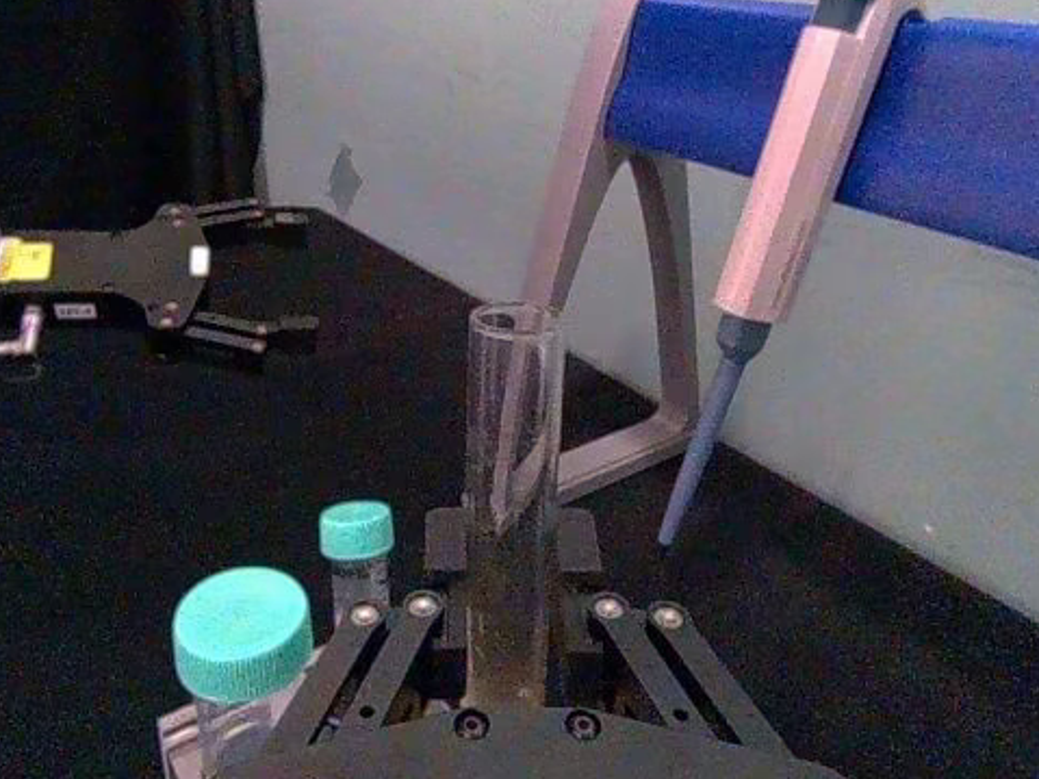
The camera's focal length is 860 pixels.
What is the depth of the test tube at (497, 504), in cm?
14.2
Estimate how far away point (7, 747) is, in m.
0.311
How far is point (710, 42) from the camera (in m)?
0.349
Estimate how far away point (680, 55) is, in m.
0.361
